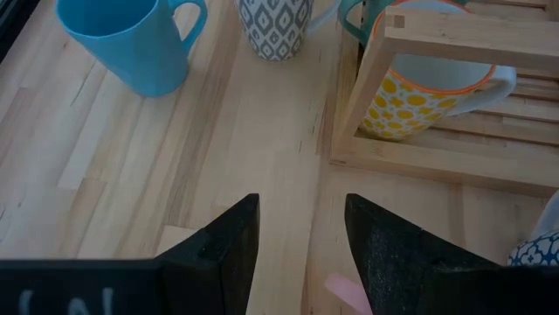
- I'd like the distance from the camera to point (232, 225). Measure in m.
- Estimated at 0.077 metres.
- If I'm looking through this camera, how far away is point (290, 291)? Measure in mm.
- About 242 millimetres.
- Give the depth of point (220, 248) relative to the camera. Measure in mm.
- It's roughly 64 millimetres from the lens.
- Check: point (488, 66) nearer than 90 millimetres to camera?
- No
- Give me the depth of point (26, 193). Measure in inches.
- It's 10.9 inches away.
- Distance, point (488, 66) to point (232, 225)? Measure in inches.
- It's about 8.2 inches.
